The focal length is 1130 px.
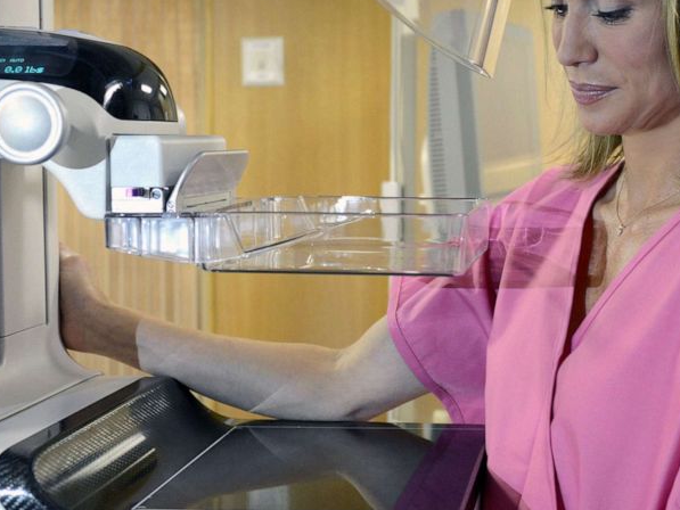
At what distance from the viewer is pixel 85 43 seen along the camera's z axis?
0.83 m

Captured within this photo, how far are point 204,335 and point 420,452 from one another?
303 millimetres

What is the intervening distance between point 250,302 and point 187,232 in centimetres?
289

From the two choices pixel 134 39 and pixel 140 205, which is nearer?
pixel 140 205

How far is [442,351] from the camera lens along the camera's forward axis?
108 centimetres

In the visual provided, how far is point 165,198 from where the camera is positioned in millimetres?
823

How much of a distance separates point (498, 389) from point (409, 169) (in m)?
1.62

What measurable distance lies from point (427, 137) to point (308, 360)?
1377mm

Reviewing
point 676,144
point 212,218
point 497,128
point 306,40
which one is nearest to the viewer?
point 212,218

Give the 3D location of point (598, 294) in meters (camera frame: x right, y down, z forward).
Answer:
(0.22, 0.03, 0.96)

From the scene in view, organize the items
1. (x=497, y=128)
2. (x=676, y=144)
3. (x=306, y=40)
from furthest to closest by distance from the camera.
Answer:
(x=306, y=40) → (x=497, y=128) → (x=676, y=144)

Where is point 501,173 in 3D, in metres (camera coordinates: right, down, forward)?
(0.33, -0.17, 2.31)

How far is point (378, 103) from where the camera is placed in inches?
144

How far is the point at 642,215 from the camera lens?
98 centimetres

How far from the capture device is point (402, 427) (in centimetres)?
97

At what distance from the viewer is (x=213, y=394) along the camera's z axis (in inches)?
42.2

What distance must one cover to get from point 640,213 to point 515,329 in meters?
0.15

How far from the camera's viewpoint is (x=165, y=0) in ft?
12.0

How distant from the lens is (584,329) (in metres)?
0.92

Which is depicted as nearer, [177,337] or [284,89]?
[177,337]

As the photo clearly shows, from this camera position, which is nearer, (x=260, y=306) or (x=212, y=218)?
(x=212, y=218)

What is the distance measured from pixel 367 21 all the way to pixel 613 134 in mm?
2648

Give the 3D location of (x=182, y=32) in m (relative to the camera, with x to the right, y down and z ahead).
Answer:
(-0.51, -0.72, 3.65)
